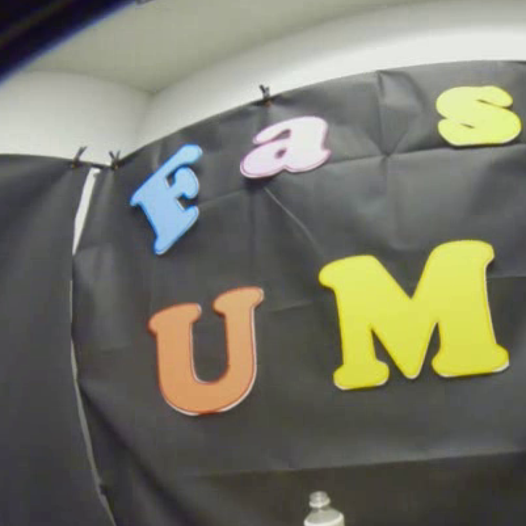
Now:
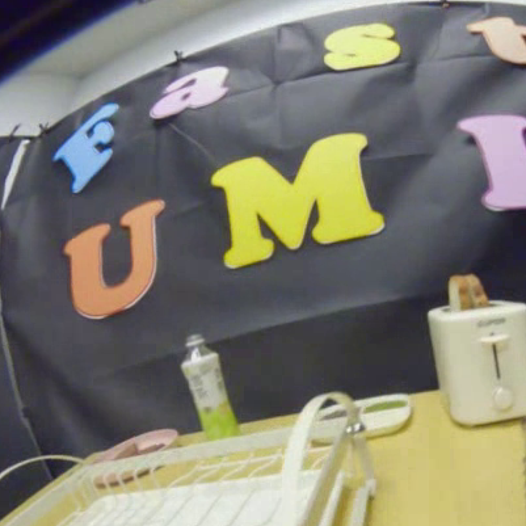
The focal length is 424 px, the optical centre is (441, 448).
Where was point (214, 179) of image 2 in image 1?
[322, 275]
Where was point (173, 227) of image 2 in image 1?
[275, 325]
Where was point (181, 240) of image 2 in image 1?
[284, 343]
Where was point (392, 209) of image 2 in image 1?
[518, 343]
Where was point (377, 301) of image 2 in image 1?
[497, 451]
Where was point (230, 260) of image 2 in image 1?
[340, 379]
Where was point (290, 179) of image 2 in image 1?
[408, 291]
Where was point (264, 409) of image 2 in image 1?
out of view
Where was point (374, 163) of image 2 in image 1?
[501, 283]
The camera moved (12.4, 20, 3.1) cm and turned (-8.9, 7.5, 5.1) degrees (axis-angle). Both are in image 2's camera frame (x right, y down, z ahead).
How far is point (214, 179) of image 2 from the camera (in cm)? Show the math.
Match in image 1: (322, 275)
Lens distortion: too large to triangulate
Depth: about 64.7 cm
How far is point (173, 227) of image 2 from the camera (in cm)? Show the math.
Match in image 1: (275, 325)
Lens distortion: too large to triangulate
Depth: about 67.6 cm
